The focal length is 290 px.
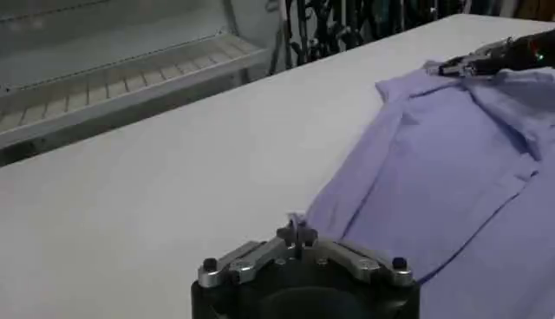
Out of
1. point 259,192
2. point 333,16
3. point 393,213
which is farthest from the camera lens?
point 333,16

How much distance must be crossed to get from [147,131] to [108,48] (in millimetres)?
792

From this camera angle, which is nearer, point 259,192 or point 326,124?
point 259,192

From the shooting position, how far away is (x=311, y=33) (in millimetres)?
1187

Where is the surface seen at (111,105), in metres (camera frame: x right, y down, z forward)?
(-0.496, -0.172, 0.845)

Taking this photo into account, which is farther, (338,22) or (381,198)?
(338,22)

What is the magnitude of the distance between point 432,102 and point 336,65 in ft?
0.831

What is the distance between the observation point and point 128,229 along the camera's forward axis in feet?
1.101

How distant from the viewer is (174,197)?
36.9 cm

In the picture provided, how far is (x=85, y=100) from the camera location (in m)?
0.873

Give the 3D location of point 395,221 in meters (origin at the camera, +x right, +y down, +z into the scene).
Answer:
(0.119, 0.059, 0.290)

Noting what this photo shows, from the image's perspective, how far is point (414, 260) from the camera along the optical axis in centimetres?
24.9

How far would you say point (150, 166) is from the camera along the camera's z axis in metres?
0.431

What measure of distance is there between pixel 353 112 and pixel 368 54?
27.6 centimetres

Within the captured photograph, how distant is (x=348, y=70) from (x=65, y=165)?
1.828 feet

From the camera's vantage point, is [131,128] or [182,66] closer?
[131,128]

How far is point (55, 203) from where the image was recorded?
393 millimetres

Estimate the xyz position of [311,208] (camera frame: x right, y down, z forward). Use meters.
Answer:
(0.037, 0.051, 0.320)

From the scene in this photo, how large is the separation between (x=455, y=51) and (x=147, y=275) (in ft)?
2.327

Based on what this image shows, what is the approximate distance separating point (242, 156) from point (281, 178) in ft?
0.265

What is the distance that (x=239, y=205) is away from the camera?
341 millimetres

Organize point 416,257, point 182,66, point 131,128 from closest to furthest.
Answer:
point 416,257
point 131,128
point 182,66

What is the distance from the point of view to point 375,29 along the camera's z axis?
1421 millimetres
